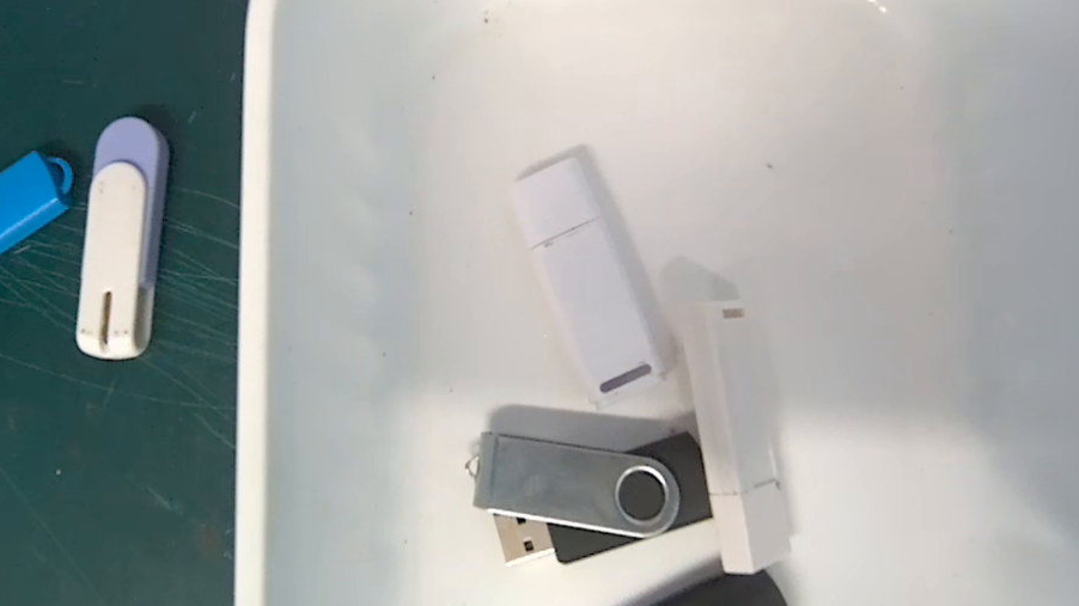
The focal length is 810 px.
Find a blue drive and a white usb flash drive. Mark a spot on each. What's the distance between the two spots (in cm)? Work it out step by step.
Blue drive: pixel (1, 213), depth ≈ 22.2 cm
White usb flash drive: pixel (599, 303), depth ≈ 20.5 cm
Difference in the image plane ≈ 16.4 cm
Depth difference = 22.2 − 20.5 = 1.7 cm
Straight-line distance = √(difference in the image plane² + depth difference²) = √(16.4² + 1.7²) = 16.5 cm
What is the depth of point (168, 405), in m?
0.22
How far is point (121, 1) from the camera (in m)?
0.24
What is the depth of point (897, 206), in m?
0.20
